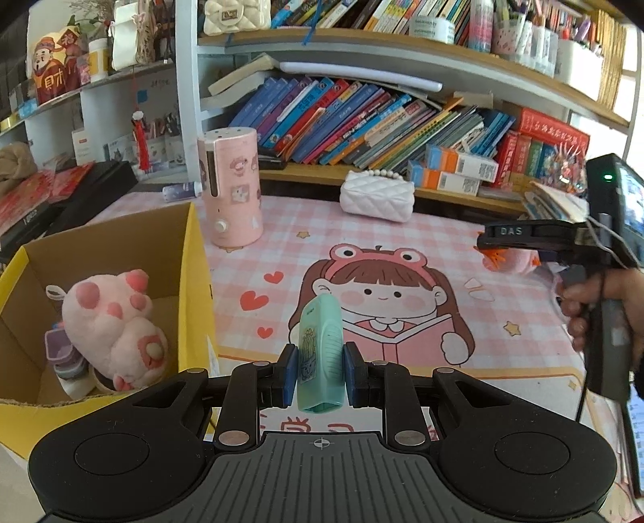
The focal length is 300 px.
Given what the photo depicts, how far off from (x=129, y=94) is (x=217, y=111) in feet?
1.544

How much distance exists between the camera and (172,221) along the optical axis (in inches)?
11.11

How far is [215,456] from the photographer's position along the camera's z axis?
54mm

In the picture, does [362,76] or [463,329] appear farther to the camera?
[362,76]

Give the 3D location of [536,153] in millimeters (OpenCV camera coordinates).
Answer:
(510, -300, 542)

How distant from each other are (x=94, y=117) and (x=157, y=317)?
738mm

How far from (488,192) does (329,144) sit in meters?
0.347

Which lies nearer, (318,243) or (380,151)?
(318,243)

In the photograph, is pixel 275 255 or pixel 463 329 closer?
pixel 463 329

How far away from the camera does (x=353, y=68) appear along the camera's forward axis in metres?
0.460

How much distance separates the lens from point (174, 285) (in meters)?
0.317

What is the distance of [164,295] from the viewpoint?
321mm

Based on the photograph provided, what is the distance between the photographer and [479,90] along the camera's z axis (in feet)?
1.924

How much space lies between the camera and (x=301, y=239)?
452 mm

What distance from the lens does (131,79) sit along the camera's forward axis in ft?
2.156

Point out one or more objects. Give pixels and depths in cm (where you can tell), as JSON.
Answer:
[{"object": "pink plush paw", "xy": [115, 322], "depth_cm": 18.3}, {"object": "chick", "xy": [511, 262]}, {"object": "pink cylinder", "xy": [230, 185], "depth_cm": 36.6}, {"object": "cartoon mat", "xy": [403, 250], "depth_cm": 44.3}, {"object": "yellow cardboard box", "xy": [197, 258]}, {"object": "white quilted purse", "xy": [376, 197], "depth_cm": 47.3}]

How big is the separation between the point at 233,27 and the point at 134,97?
0.583 m

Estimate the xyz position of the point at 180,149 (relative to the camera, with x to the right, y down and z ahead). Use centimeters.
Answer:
(-38.9, -34.9, 69.9)
